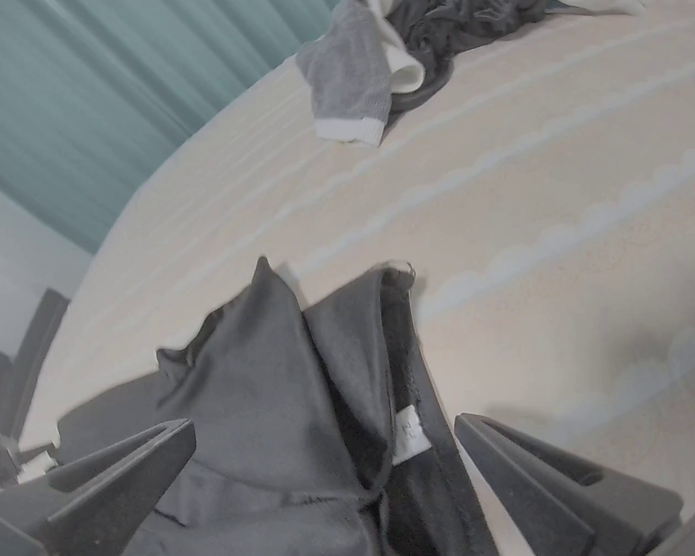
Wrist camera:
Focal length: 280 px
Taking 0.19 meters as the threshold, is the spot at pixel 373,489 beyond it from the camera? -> no
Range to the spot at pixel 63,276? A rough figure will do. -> 1.69 meters
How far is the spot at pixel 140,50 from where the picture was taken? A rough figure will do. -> 0.97 meters
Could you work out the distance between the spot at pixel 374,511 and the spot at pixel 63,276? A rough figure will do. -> 2.84 meters
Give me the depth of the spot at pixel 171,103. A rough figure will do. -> 1.23 meters
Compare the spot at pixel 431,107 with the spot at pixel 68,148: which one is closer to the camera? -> the spot at pixel 431,107
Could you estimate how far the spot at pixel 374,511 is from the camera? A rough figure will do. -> 0.10 meters
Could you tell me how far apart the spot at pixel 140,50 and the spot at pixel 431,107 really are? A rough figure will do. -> 1.64 meters
